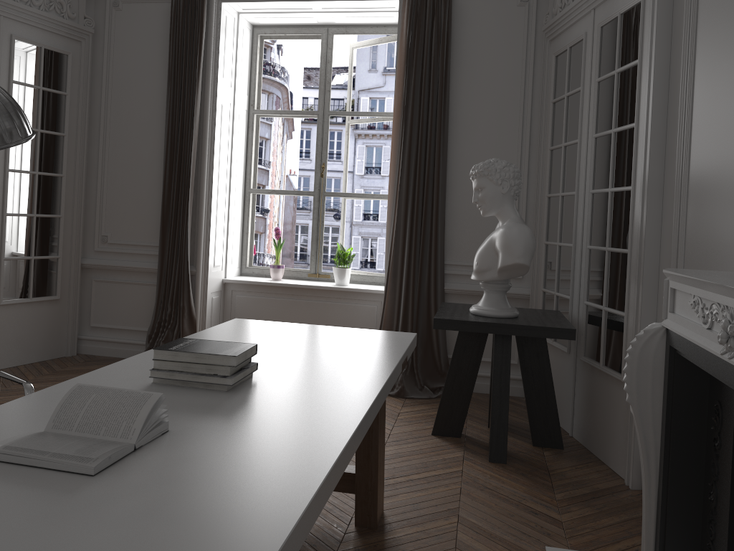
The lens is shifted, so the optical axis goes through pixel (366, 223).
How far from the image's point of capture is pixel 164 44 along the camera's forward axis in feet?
17.5

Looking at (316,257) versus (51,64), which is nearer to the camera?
(51,64)

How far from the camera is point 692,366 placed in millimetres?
2175

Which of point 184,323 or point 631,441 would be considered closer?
point 631,441

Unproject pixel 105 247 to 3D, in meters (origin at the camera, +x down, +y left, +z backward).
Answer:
(0.20, 2.24, -5.42)

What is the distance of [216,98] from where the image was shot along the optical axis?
5240mm

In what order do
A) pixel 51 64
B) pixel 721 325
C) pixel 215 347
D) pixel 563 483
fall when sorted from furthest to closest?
pixel 51 64 > pixel 563 483 > pixel 215 347 > pixel 721 325

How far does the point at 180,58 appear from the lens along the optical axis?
5.20m

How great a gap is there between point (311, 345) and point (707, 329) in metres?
1.42

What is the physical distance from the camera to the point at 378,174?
8606 mm

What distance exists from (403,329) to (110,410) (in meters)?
3.54

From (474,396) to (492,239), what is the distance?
165 cm

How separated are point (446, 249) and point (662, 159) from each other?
2.02m

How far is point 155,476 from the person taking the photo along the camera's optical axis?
123cm

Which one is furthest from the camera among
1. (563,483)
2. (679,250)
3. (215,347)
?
(563,483)

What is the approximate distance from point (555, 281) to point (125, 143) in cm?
367

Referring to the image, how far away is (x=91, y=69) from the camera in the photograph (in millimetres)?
5451

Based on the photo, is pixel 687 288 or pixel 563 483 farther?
pixel 563 483

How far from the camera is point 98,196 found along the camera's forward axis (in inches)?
214

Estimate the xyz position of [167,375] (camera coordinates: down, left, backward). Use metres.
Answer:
(0.44, 0.58, -1.85)

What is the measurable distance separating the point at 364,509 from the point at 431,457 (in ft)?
3.03

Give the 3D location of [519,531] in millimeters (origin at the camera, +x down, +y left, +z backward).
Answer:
(1283, -635, -2641)

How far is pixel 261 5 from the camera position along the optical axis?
5.35 meters
